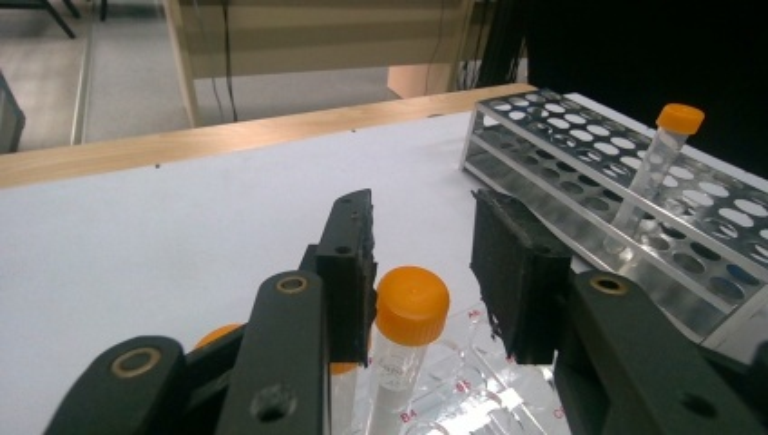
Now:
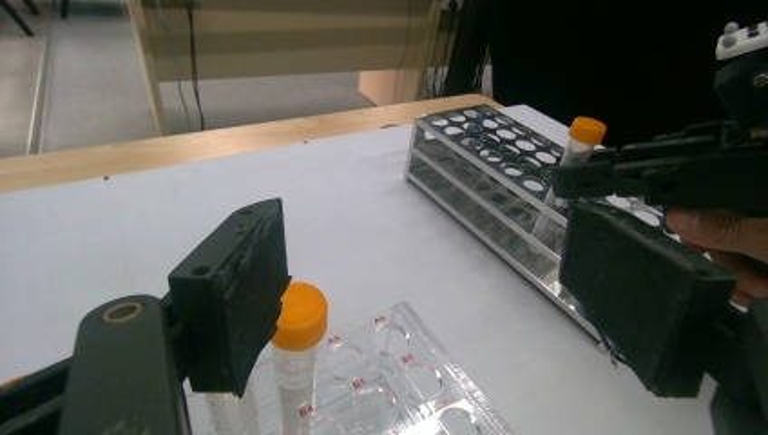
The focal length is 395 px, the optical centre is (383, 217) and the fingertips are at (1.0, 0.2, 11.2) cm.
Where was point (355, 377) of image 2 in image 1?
[456, 379]
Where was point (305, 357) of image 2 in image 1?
[416, 355]
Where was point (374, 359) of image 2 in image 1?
[472, 358]
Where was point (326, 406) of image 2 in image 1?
[429, 410]
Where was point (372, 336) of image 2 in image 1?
[467, 331]
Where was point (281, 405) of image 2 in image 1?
[376, 407]
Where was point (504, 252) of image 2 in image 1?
[574, 243]
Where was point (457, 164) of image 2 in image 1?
[520, 151]
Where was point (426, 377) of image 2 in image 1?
[532, 379]
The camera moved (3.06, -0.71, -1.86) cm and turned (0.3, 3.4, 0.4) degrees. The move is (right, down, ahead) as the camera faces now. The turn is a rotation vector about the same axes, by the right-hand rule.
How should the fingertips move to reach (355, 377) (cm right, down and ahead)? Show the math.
Match in image 1: (456, 379)
Lens distortion: small
Corrected for the turn = (456, 379) rotated by (-0.3, -3.4, -0.4) degrees = (433, 379)
Disparity in x = 433 − 355 = 78 px
Pixels from centre = 433 − 383 = 50 px
Depth = (focal length × move right − pixels from centre × move ahead) ÷ disparity = (395 × 3.06 − 50 × (-1.86)) ÷ 78 = (1208.7 − (-93)) ÷ 78 = 1301.7 ÷ 78 = 16.7 cm
Right of the camera = (x − centre x) × depth ÷ focal length = (355 − 383) × 16.7 ÷ 395 = -1.2 cm
Down from the camera = (y − centre y) × depth ÷ focal length = (377 − 217) × 16.7 ÷ 395 = 6.8 cm
From the fingertips = (right, down, depth) − fingertips = (-1.2, 6.8, 16.7) − (1.0, 0.2, 11.2) = (-2.2, 6.6, 5.5) cm
Between the fingers? no
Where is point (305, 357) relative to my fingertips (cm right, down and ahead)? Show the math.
Match in image 1: (416, 355)
Lens distortion: small
Corrected for the turn = (416, 355) rotated by (-0.3, -3.4, -0.4) degrees = (393, 357)
Disparity in x = 393 − 305 = 88 px
Pixels from centre = 393 − 383 = 10 px
Depth = (focal length × move right − pixels from centre × move ahead) ÷ disparity = (395 × 3.06 − 10 × (-1.86)) ÷ 88 = (1208.7 − (-18.6)) ÷ 88 = 1227.3 ÷ 88 = 13.9 cm
Right of the camera = (x − centre x) × depth ÷ focal length = (305 − 383) × 13.9 ÷ 395 = -2.7 cm
Down from the camera = (y − centre y) × depth ÷ focal length = (357 − 217) × 13.9 ÷ 395 = 4.9 cm
From the fingertips = (right, down, depth) − fingertips = (-2.7, 4.9, 13.9) − (1.0, 0.2, 11.2) = (-3.7, 4.7, 2.7) cm
Between the fingers? no
